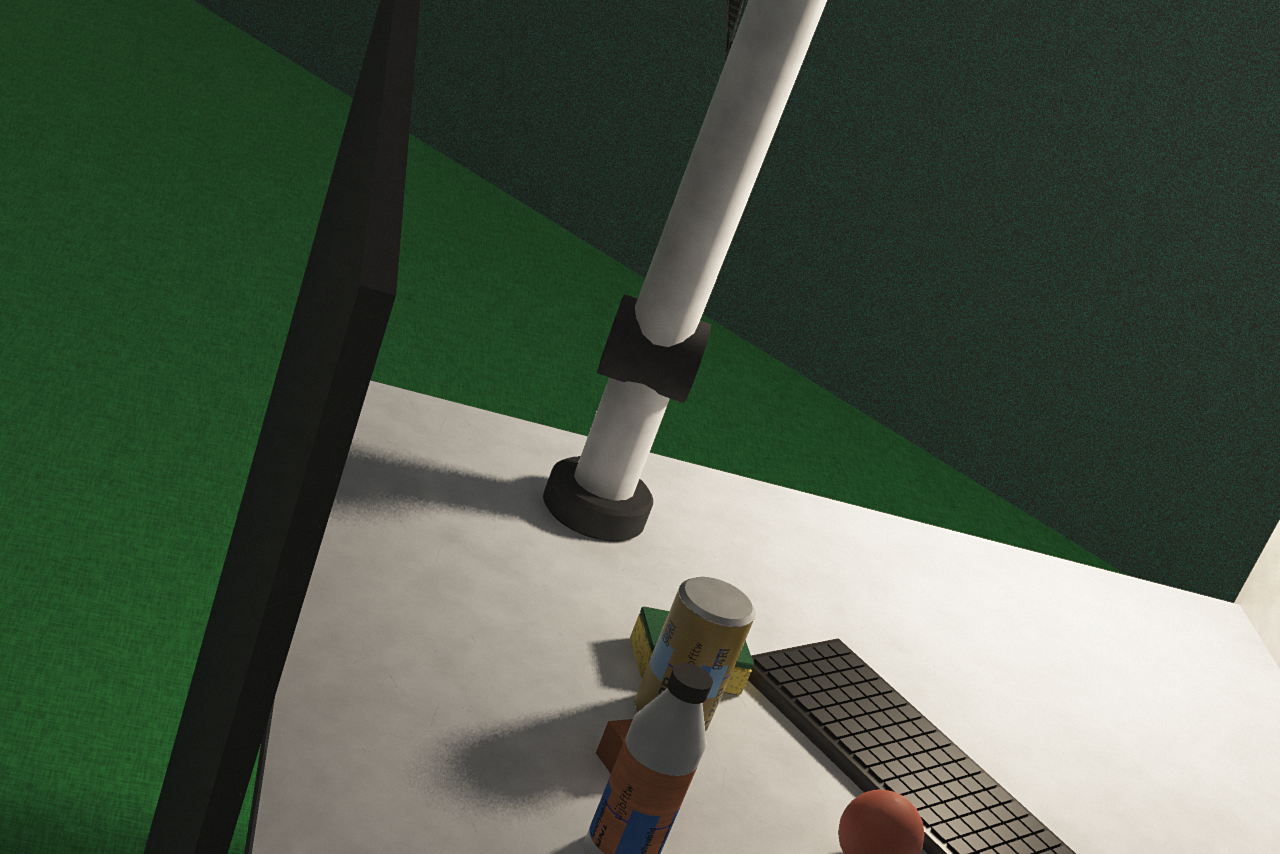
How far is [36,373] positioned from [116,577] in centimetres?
57.4

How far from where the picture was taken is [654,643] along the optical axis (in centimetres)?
166.8

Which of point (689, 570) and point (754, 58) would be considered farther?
point (689, 570)

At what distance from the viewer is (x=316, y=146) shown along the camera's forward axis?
4538 millimetres

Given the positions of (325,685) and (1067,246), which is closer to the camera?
(325,685)

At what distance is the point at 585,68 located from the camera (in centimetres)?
447.7

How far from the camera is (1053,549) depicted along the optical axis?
3.938 meters

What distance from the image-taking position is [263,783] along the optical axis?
1.402 meters

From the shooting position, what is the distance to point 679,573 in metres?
1.858

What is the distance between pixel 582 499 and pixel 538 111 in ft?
9.345

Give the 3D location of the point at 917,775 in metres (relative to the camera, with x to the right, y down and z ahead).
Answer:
(0.233, 0.293, 1.657)

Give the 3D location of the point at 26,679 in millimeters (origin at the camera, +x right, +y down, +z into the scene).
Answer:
(-798, 328, 2564)

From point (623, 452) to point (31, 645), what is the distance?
45.29 inches

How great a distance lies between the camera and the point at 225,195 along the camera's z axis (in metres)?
4.127

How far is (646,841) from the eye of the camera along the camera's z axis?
142.4cm

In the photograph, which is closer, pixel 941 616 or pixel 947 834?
pixel 947 834

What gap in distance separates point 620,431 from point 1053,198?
2.262 m
